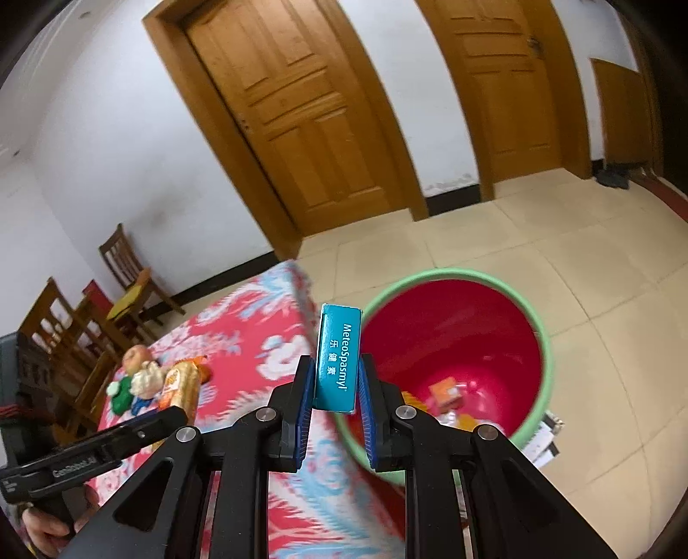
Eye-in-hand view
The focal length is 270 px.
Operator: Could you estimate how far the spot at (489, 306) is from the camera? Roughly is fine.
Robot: 11 inches.
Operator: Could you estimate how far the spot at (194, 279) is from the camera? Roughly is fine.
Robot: 73 inches.
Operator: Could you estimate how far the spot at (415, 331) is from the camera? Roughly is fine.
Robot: 15 inches.
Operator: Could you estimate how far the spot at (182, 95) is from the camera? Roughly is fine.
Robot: 38 inches.
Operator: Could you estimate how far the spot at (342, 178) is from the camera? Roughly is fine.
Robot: 62 inches.
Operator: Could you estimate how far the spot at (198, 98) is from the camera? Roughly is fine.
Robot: 40 inches.
